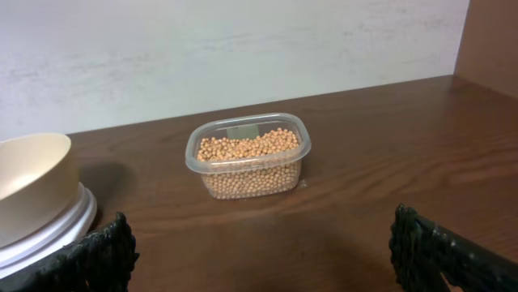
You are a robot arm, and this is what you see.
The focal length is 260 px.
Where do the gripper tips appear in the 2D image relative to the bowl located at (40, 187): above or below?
Below.

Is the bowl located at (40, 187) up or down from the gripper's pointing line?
Down.

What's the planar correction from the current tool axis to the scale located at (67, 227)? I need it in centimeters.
Left by 22.2cm and down by 14.3cm.

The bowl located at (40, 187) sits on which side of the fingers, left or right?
Left.

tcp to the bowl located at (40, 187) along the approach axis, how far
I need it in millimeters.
152mm.

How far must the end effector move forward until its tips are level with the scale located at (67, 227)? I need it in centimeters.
16.3cm.

